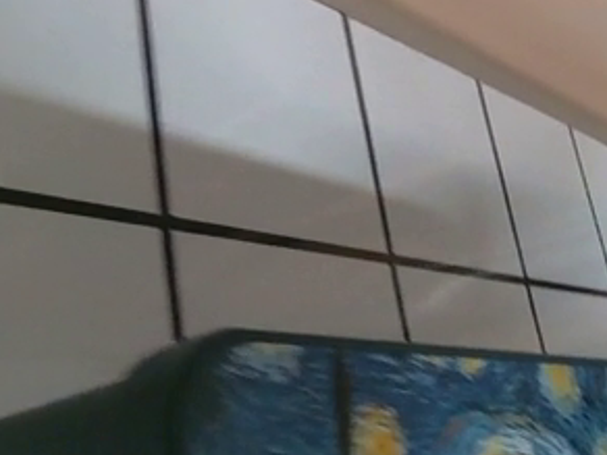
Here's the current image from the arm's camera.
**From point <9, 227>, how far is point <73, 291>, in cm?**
roughly 2.0 cm

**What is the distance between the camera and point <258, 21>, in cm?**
roughly 27.0 cm

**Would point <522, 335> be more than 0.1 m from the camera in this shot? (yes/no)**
yes

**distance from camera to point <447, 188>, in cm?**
roughly 33.2 cm

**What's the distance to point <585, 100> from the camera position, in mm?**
roughly 488 mm

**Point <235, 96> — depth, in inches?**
roughly 9.8 in

